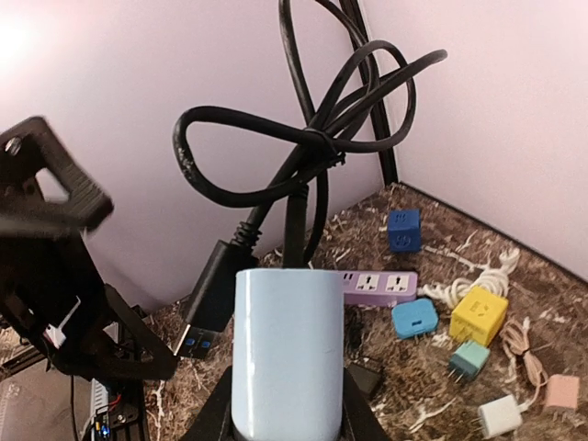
pixel (177, 178) z-depth	23.9 in
distance from camera to pixel (556, 286)	14.4 in
distance camera to pixel (90, 210)	3.6 in
proximity winner pixel (20, 152) vs pixel (537, 176)	Pixel (20, 152)
pixel (157, 86) range from camera	20.6 in
depth to pixel (63, 111)	18.3 in
pixel (157, 86)–pixel (537, 176) distance	27.2 in
